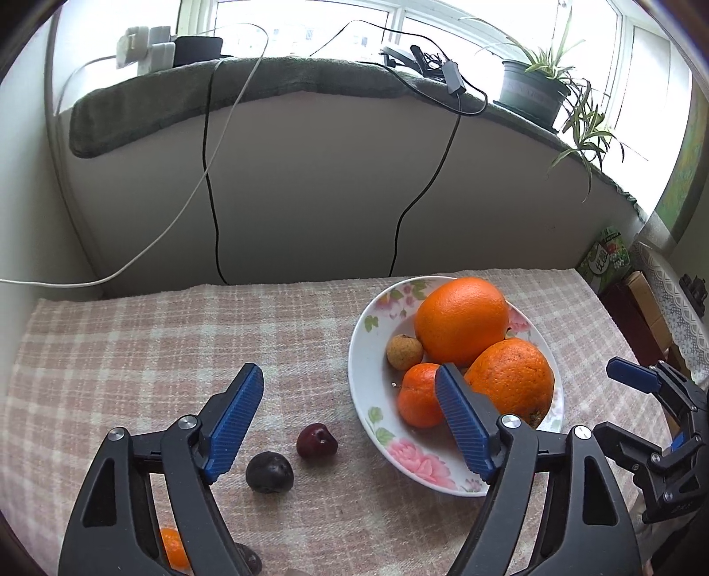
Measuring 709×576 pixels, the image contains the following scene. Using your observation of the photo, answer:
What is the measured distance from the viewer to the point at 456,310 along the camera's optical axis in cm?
16.7

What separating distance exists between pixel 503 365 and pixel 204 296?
231 mm

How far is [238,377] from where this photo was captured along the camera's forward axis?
97mm

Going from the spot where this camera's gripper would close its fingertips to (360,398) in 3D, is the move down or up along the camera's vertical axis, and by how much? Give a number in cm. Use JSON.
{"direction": "down", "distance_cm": 2.4}

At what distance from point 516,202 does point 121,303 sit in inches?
22.66

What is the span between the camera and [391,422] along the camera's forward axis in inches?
5.84

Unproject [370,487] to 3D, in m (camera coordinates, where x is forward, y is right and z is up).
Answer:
(0.137, 0.013, -0.119)

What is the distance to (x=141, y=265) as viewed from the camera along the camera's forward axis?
0.306 m

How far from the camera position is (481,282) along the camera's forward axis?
0.179 metres

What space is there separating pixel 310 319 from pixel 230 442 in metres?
0.152

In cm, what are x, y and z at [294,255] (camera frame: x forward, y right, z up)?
(36.4, -7.5, 5.4)

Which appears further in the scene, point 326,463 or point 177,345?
point 177,345

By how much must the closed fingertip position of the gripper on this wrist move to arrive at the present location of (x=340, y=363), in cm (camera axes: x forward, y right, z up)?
(6.6, -0.6, -1.6)

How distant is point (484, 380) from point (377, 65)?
12.85 inches

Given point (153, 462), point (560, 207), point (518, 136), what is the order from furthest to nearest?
1. point (560, 207)
2. point (518, 136)
3. point (153, 462)

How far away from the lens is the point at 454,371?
10.2 centimetres

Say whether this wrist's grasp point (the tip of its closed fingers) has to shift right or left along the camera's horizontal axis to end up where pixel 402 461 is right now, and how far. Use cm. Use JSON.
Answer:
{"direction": "right", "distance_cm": 2.8}

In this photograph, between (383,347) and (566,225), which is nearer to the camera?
(383,347)

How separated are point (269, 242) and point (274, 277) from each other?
6.2 centimetres

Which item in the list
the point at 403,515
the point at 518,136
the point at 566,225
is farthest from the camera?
the point at 566,225

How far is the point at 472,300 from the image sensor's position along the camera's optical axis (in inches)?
6.58

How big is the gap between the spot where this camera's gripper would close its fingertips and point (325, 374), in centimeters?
6.5

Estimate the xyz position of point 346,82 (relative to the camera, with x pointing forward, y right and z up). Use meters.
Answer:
(0.226, -0.003, 0.228)

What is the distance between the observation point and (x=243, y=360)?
0.186 metres

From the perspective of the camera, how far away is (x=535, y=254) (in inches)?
20.30

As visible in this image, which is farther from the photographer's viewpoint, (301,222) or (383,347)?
(301,222)

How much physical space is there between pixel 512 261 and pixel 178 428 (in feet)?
2.005
